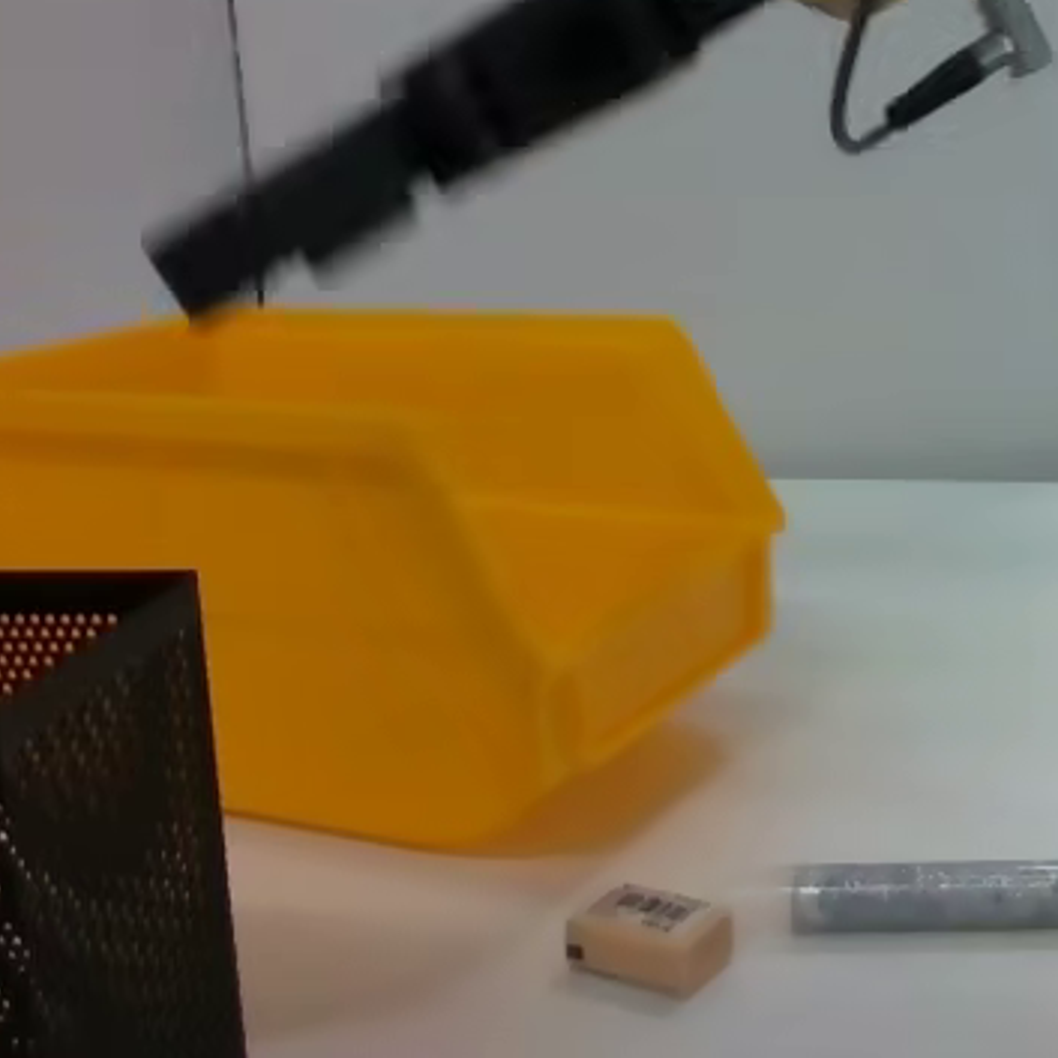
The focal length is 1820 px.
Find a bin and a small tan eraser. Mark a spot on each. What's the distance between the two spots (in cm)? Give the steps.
Bin: at (472, 534), depth ≈ 43.4 cm
Small tan eraser: at (660, 939), depth ≈ 40.0 cm
Offset in the image plane ≈ 9.6 cm
Depth offset = 43.4 − 40.0 = 3.4 cm
Straight-line distance = √(offset in the image plane² + depth offset²) = √(9.6² + 3.4²) = 10.2 cm
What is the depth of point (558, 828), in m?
0.484
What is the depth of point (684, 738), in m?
0.540
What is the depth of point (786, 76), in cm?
82.3
